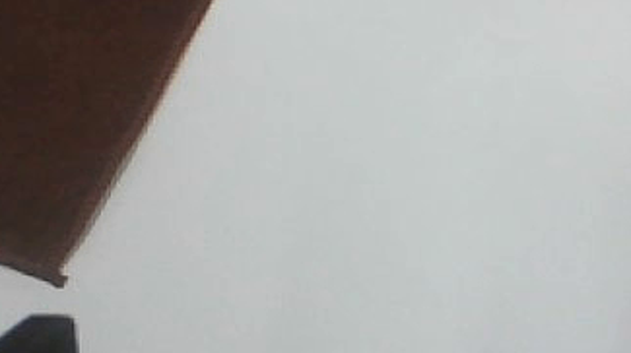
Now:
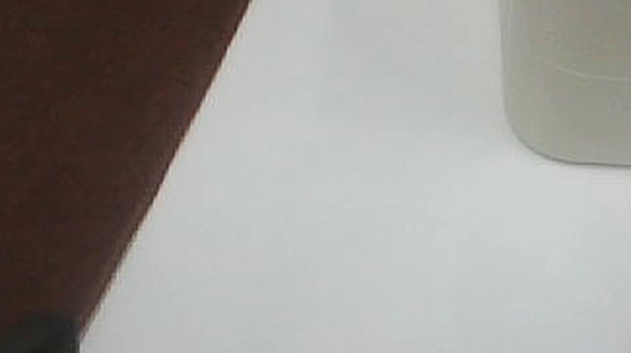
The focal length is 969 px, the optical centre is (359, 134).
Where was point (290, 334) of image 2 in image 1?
[349, 170]
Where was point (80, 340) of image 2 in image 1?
[126, 159]
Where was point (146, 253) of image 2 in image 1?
[198, 68]
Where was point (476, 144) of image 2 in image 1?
out of view
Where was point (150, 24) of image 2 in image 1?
out of view
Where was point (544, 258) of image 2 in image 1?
out of view
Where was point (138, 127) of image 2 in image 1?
out of view
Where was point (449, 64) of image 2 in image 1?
out of view
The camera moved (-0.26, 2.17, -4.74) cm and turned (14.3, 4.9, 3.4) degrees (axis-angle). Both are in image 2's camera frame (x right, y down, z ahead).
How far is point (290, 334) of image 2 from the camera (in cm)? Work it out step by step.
In image 1: (349, 170)
Lens distortion: small
Corrected for the turn = (349, 170) rotated by (-14.3, -4.9, -3.4) degrees = (273, 424)
Shift in y = 424 - 334 = 90 px
Pixels from centre = 424 - 134 = 290 px
Depth = (focal length * move down - pixels from centre * move ahead) / shift = (969 * 2.17 - 290 * (-4.74)) / 90 = (2102.73 - (-1374.6)) / 90 = 3477.33 / 90 = 38.6 cm
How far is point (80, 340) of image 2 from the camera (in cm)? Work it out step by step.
In image 1: (126, 159)
Lens distortion: small
Corrected for the turn = (126, 159) rotated by (-14.3, -4.9, -3.4) degrees = (34, 429)
Shift in y = 429 - 340 = 89 px
Pixels from centre = 429 - 134 = 295 px
Depth = (focal length * move down - pixels from centre * move ahead) / shift = (969 * 2.17 - 295 * (-4.74)) / 89 = (2102.73 - (-1398.3)) / 89 = 3501.03 / 89 = 39.3 cm
